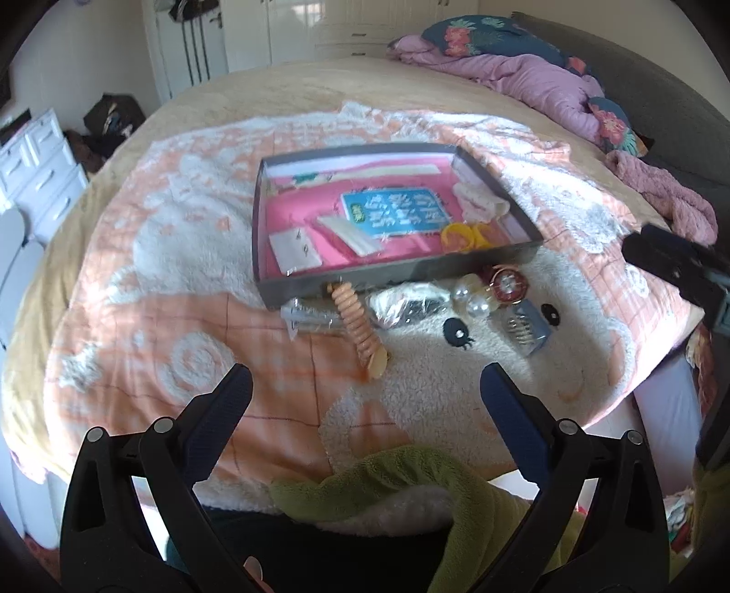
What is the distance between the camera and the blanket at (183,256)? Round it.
about 28cm
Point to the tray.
(411,272)
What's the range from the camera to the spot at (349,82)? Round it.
about 77cm
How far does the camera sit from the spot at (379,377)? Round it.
about 21cm
